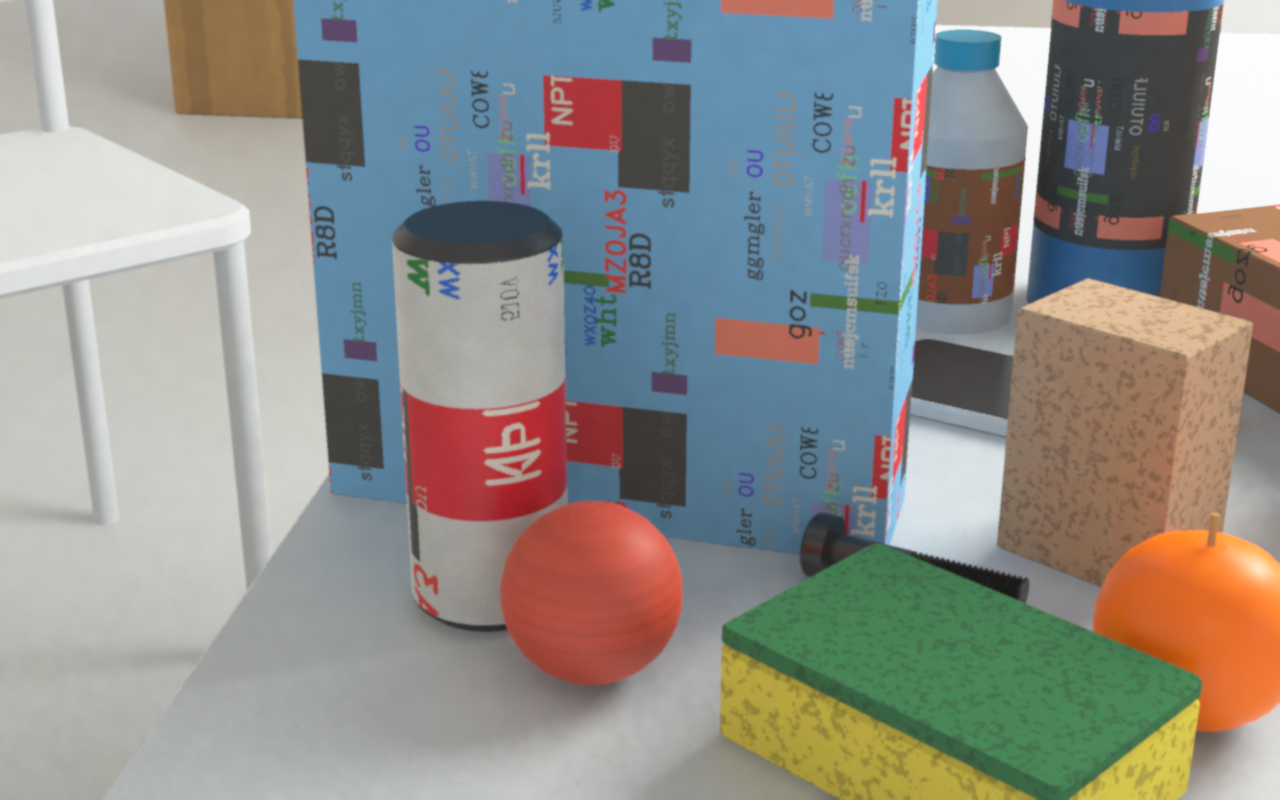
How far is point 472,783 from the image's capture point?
0.507m

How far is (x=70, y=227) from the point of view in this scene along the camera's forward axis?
5.087ft

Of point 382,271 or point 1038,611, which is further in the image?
point 382,271

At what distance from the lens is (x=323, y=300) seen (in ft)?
2.120

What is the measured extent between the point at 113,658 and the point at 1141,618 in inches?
56.49

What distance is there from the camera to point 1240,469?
0.699 meters

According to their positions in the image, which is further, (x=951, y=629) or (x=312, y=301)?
(x=312, y=301)

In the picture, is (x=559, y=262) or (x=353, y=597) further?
(x=353, y=597)

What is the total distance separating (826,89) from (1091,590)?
0.196 m

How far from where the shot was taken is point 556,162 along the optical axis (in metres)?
0.601

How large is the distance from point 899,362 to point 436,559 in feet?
0.559

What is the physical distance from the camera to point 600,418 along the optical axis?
634 mm

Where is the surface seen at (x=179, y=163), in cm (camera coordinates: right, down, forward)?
(-89.3, -45.9, 344.0)

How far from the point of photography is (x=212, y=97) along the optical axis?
3766mm

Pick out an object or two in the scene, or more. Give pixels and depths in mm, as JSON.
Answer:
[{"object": "can", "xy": [478, 395], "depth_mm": 547}, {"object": "ball", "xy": [591, 593], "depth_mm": 523}]

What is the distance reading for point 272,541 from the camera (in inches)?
78.56

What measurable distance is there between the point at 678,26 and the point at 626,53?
20 mm

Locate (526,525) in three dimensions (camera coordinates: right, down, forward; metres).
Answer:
(-0.036, 0.040, 0.569)
